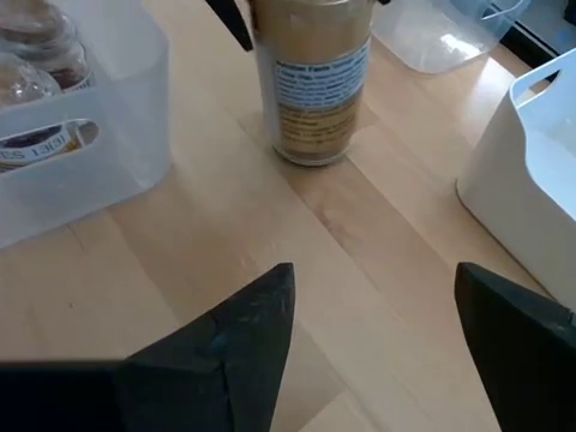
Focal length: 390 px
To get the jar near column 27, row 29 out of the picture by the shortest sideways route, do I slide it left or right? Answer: left
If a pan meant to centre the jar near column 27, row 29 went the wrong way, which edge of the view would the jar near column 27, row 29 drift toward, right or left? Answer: left
